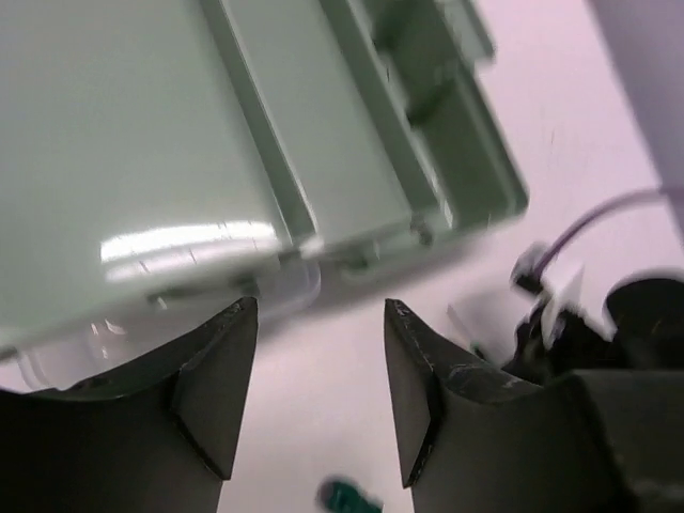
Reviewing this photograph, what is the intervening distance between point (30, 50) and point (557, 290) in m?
0.389

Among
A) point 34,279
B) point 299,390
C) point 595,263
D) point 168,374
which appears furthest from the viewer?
point 595,263

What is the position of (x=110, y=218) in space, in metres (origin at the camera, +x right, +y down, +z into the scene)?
(-0.116, -0.022, 0.217)

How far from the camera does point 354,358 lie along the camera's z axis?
439 millimetres

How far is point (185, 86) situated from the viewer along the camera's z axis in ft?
0.801

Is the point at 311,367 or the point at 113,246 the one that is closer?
the point at 113,246

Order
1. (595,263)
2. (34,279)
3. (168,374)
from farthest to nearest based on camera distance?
(595,263) → (34,279) → (168,374)

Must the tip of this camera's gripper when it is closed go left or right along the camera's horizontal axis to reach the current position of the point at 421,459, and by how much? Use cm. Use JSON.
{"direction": "right", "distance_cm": 2.2}

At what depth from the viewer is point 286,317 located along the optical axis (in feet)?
1.403

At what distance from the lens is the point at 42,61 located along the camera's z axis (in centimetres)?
22.4

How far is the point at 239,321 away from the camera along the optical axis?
12.2cm

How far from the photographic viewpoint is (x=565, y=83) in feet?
1.973

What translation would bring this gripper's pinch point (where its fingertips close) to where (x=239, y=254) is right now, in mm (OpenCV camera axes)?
(-46, -20, 80)

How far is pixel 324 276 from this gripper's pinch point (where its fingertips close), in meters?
0.298

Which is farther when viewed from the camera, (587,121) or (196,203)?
(587,121)

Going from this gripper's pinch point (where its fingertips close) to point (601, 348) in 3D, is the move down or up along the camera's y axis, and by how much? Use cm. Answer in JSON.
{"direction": "down", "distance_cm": 5.7}

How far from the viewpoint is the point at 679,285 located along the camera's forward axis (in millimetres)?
275

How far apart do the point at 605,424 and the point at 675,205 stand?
76.8 centimetres

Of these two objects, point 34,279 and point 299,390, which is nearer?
point 34,279

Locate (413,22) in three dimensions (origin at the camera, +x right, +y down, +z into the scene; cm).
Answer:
(8.8, -26.4, 46.3)

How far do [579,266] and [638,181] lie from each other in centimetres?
36.0

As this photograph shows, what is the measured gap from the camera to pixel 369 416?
43.1cm

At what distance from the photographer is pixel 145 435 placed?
6.4cm

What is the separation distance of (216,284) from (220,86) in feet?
0.388

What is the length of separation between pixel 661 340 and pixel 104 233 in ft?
1.115

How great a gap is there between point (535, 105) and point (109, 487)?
2.146ft

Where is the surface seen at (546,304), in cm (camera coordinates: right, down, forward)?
(18.3, 3.7, 35.8)
